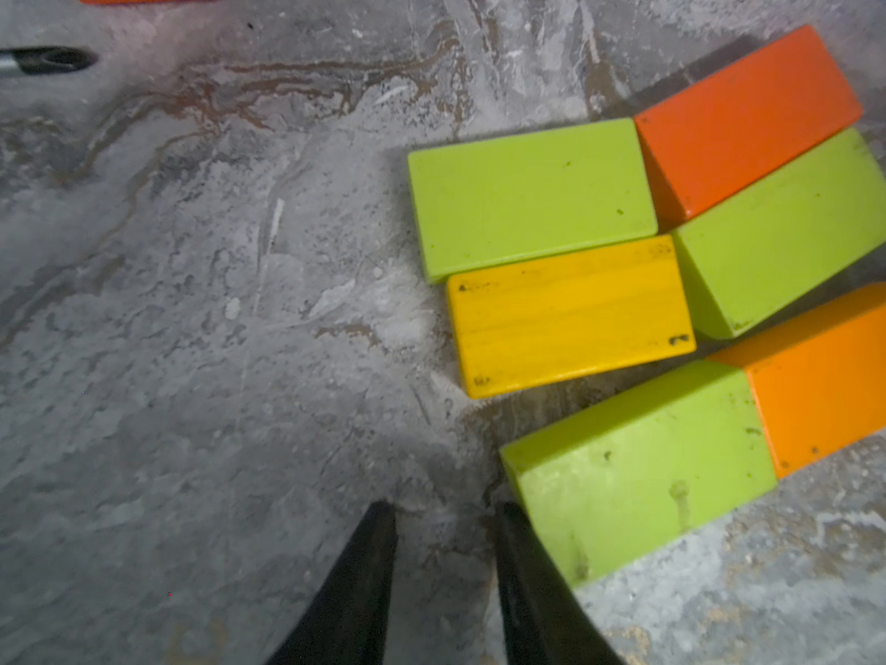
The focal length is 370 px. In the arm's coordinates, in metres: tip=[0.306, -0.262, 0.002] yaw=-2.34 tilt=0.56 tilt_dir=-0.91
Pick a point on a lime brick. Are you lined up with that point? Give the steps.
Lime brick: pixel (641, 471)
Going straight down, the gripper lands at: (447, 525)
Gap right in the image: about 0.042 m
Gap up in the image: about 0.017 m
Image right, in the arm's axes = (cos(yaw), sin(yaw)) = (cos(-2.34), sin(-2.34)) = (-0.696, -0.718)
Image up, in the arm's axes = (-sin(yaw), cos(yaw)) = (0.718, -0.696)
Move = gap right * image right + gap up * image up = 0.042 * (-0.696, -0.718) + 0.017 * (0.718, -0.696) = (-0.017, -0.042) m
New position = tip + move = (0.306, -0.262) + (-0.017, -0.042) = (0.289, -0.304) m
Length of the move = sqrt((-0.017)^2 + (-0.042)^2) = 0.045 m
Lined up (within 0.02 m)? 0.045 >= 0.02, so no
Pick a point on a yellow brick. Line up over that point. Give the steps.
Yellow brick: pixel (567, 313)
Going straight down, the gripper lands at: (447, 525)
Gap right in the image: about 0.028 m
Gap up in the image: about 0.050 m
Image right, in the arm's axes = (cos(yaw), sin(yaw)) = (cos(-2.34), sin(-2.34)) = (-0.696, -0.718)
Image up, in the arm's axes = (-sin(yaw), cos(yaw)) = (0.718, -0.696)
Move = gap right * image right + gap up * image up = 0.028 * (-0.696, -0.718) + 0.050 * (0.718, -0.696) = (0.016, -0.055) m
New position = tip + move = (0.306, -0.262) + (0.016, -0.055) = (0.322, -0.317) m
Length of the move = sqrt(0.016^2 + (-0.055)^2) = 0.057 m
Already lined up (within 0.02 m)? 0.057 >= 0.02, so no
